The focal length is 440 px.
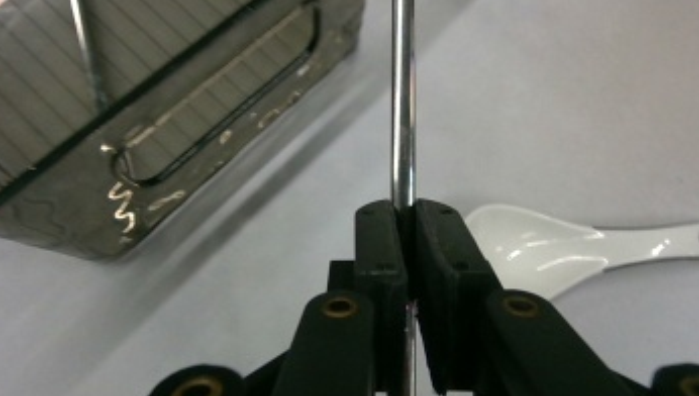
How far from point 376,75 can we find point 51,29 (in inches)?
5.74

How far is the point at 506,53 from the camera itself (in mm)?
214

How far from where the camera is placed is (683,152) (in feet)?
0.67

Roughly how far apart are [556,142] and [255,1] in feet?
0.49

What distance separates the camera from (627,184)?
199 millimetres

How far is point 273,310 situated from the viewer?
0.17 m

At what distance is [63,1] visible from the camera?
20.3 centimetres

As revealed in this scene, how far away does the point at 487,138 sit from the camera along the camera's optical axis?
201mm

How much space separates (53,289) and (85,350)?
2.7 centimetres

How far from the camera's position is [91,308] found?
17.1 centimetres

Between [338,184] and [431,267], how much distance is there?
0.11 m

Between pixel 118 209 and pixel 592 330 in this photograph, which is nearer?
pixel 118 209

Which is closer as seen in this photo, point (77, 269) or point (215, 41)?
point (215, 41)

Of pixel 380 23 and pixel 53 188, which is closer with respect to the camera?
pixel 53 188

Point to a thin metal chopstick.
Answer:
(403, 85)

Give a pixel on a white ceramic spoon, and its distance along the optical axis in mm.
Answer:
[564,253], 186 mm

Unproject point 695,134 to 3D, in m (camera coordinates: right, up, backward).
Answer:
(0.171, 0.031, -0.208)

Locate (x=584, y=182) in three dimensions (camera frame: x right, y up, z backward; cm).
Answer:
(10.9, 0.7, -19.8)

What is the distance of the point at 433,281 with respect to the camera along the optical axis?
80 mm
